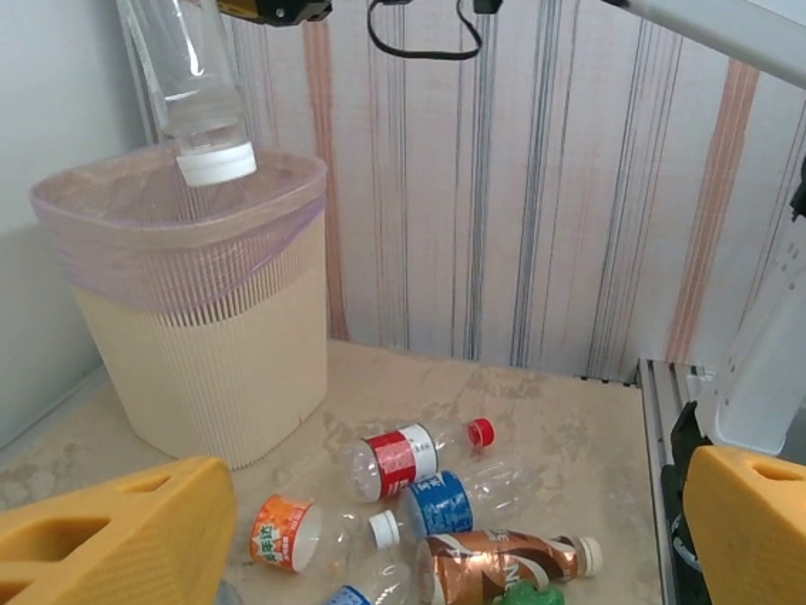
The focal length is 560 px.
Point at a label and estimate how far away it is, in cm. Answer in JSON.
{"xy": [442, 497], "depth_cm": 51.0}
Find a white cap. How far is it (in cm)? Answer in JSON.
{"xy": [385, 524], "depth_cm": 50.3}
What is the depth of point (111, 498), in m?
0.075
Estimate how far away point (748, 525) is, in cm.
7.5
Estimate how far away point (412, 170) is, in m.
0.772
